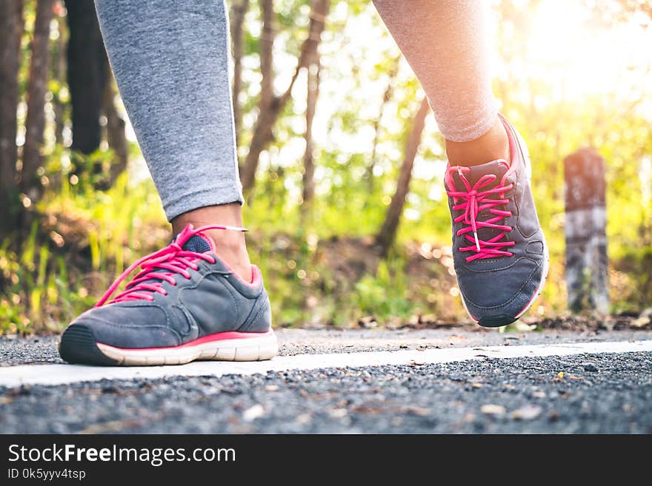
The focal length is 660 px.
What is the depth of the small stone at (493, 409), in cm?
96.4
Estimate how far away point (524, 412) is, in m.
0.938
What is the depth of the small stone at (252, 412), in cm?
91.7
